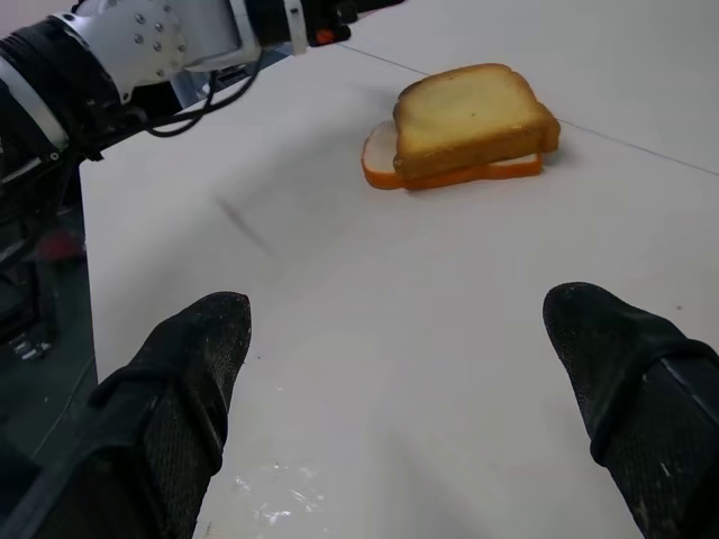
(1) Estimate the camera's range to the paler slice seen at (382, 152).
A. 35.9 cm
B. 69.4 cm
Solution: A. 35.9 cm
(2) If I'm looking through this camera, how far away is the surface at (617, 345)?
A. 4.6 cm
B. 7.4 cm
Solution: B. 7.4 cm
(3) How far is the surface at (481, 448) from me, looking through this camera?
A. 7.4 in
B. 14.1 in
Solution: A. 7.4 in
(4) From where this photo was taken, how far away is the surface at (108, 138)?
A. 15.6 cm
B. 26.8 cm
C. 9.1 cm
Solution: B. 26.8 cm
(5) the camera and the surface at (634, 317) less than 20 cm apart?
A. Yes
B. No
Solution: A. Yes
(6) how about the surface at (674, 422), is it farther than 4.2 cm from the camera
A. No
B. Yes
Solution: B. Yes
